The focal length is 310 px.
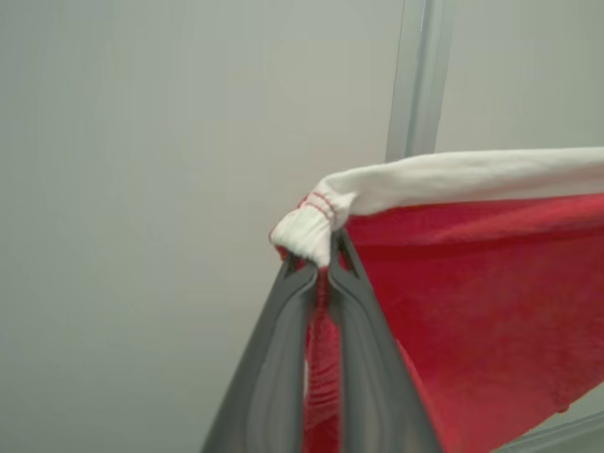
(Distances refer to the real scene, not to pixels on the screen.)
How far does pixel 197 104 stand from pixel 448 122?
0.307 metres

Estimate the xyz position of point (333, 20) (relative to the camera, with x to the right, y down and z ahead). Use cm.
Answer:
(3.4, -22.1, 31.8)

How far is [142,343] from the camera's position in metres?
0.374

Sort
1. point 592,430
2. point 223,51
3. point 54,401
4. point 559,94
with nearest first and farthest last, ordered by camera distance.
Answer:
point 223,51 < point 54,401 < point 559,94 < point 592,430

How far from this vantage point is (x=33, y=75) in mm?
270

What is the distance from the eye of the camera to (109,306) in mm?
353

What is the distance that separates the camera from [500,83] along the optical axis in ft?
1.296

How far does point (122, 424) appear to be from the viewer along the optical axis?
1.297 feet

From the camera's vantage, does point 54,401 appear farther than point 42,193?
Yes

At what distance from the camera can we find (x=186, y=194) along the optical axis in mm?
338

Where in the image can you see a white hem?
(503, 178)

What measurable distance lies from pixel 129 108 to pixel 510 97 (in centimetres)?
47.3

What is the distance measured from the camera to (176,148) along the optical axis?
321mm

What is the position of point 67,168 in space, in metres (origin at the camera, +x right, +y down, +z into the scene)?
(-0.234, -0.057, 0.302)

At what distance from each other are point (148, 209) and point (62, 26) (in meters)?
0.183

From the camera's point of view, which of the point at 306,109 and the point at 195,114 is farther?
the point at 306,109

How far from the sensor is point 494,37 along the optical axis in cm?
37.4

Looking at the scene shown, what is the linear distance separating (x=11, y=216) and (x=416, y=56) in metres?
0.472
